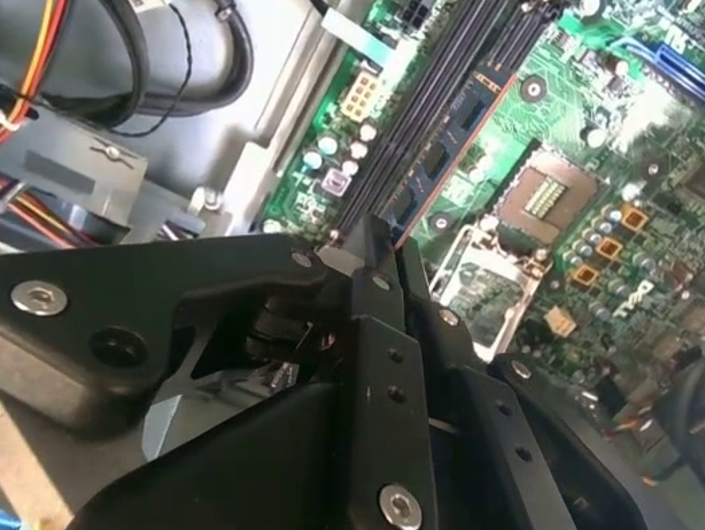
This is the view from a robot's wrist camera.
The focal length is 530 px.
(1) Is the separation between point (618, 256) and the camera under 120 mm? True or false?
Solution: false
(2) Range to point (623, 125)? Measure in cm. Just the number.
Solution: 24.5
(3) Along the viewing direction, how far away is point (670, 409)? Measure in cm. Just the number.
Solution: 25.5
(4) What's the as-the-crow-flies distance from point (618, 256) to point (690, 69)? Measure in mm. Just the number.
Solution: 97
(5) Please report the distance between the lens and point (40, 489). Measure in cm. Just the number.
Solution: 6.2
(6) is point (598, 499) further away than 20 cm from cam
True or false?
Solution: false
